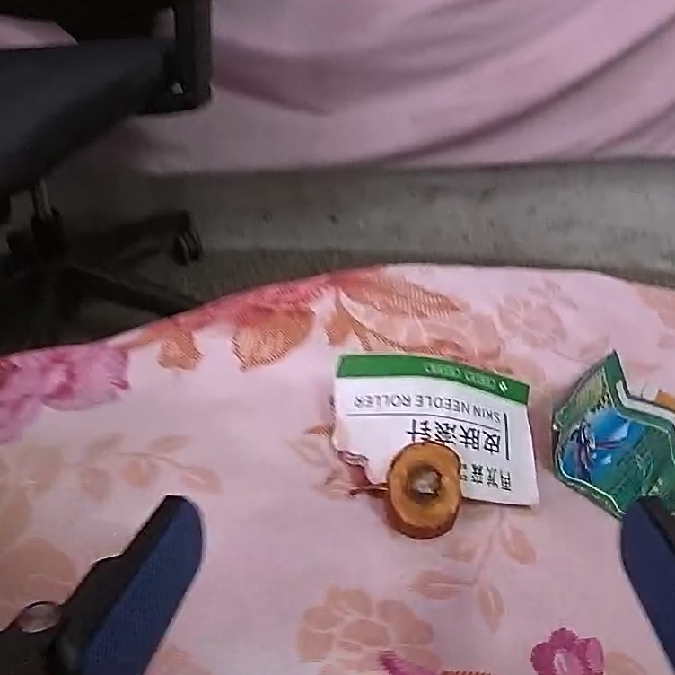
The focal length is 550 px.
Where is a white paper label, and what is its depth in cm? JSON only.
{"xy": [449, 420], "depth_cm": 18.4}
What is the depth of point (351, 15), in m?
0.771
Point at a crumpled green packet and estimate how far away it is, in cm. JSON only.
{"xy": [628, 451], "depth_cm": 21.0}
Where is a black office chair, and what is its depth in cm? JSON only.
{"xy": [7, 105], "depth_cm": 36.0}
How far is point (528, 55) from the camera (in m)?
0.850
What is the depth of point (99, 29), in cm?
65.7
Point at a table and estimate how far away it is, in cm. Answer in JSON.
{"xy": [242, 653], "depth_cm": 11.6}
